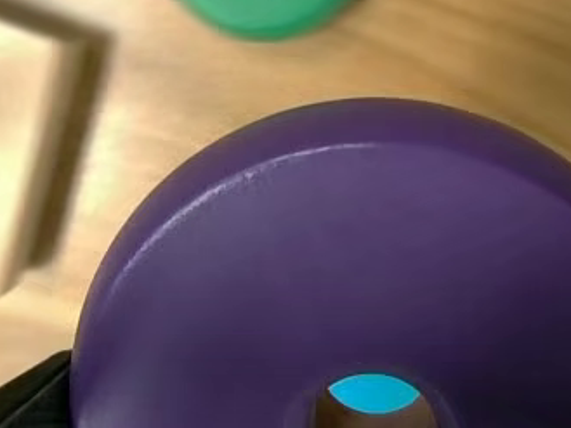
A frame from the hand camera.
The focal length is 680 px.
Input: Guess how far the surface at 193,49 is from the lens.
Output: 208 mm.
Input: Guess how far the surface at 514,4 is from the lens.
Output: 188 mm.
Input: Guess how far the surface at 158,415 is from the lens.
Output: 83 mm.
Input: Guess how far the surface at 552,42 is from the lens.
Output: 190 mm.
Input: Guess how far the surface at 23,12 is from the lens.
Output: 212 mm.
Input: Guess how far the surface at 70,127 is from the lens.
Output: 222 mm.
